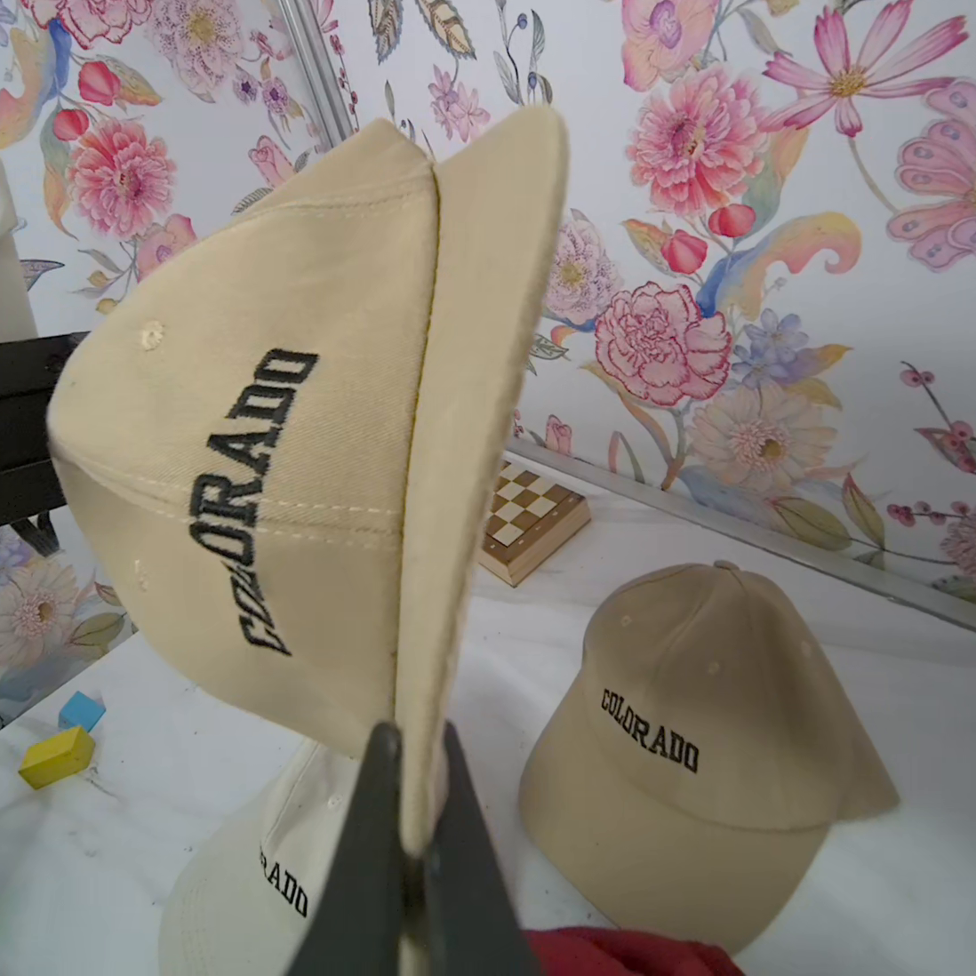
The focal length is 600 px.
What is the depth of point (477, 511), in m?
0.09
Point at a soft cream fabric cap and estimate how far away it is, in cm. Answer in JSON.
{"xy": [248, 889], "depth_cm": 40.3}
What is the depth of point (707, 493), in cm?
63.4
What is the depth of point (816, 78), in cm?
40.1
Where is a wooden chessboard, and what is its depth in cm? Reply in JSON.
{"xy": [539, 511], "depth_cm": 65.2}
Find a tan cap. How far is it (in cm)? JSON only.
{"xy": [705, 756], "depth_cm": 38.4}
